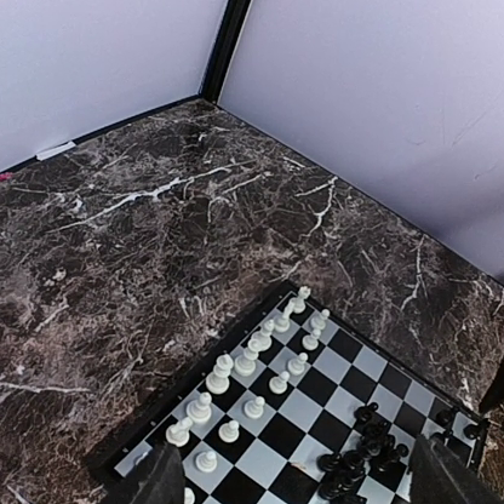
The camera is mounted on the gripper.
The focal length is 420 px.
tool-frame planar TCP move to the board near column 264, row 481 (mm)	left by 21, down by 194
